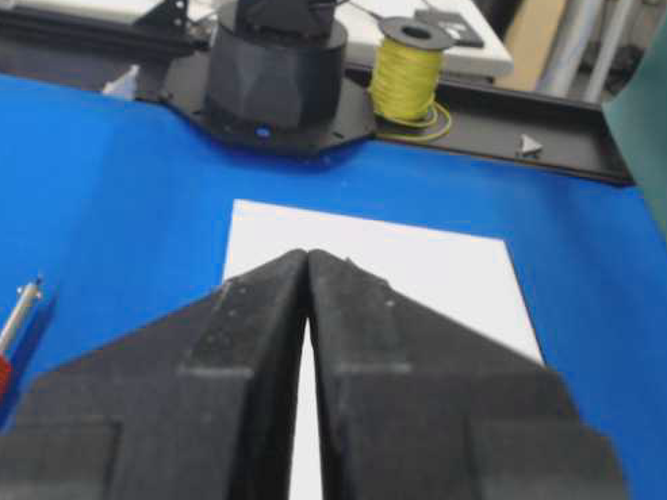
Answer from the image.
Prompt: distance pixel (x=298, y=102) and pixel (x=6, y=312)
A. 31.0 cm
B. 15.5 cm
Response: A

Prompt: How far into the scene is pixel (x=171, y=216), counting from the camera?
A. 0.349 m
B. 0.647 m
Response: B

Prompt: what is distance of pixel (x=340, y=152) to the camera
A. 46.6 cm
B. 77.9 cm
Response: B

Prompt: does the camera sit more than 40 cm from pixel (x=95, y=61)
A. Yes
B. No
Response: A

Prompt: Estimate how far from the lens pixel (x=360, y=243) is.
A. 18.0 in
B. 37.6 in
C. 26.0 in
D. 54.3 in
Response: C

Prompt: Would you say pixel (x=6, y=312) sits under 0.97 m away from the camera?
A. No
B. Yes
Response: B

